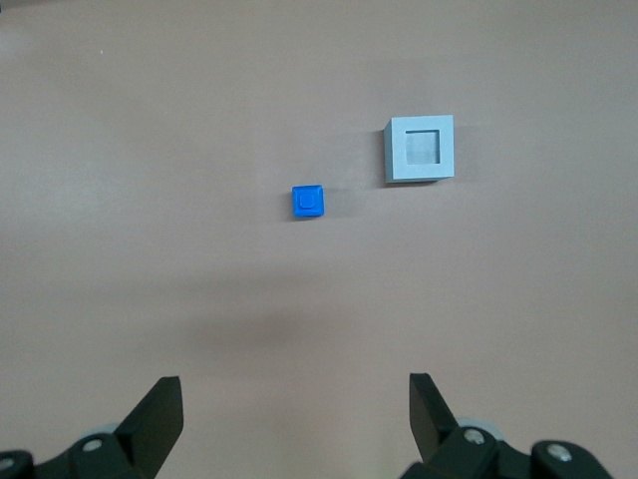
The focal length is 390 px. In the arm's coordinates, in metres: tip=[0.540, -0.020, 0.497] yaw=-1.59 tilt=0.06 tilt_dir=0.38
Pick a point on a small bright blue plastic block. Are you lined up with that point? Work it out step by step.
Small bright blue plastic block: pixel (309, 203)
Spot straight below the gripper: (326, 249)
Offset right in the image ≈ -0.023 m
Offset up in the image ≈ 0.079 m
Image right, in the arm's axes = (cos(yaw), sin(yaw)) = (cos(-1.59), sin(-1.59)) = (-0.019, -1.000)
Image up, in the arm's axes = (-sin(yaw), cos(yaw)) = (1.000, -0.019)
Move = offset right × image right + offset up × image up = -0.023 × (-0.019, -1.000) + 0.079 × (1.000, -0.019) = (0.079, 0.021) m
Target = tip + move = (0.540, -0.020) + (0.079, 0.021) = (0.619, 0.001) m
Length of the move = √(0.079² + 0.021²) = 0.082 m
Lined up (within 0.02 m)? 0.082 ≥ 0.02, so no
